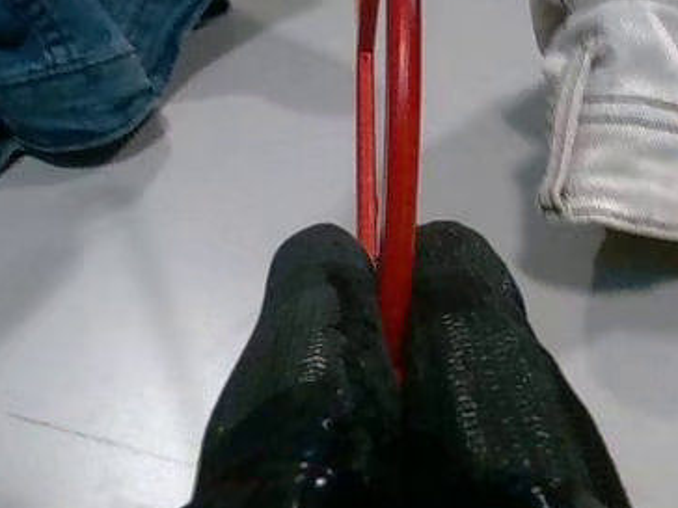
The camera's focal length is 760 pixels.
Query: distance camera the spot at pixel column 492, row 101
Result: Roughly 340 millimeters from the viewpoint.
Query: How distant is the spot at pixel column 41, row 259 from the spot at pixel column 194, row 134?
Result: The distance is about 95 millimeters.
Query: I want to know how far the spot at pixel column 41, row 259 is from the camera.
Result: The spot at pixel column 41, row 259 sits about 269 millimeters away.
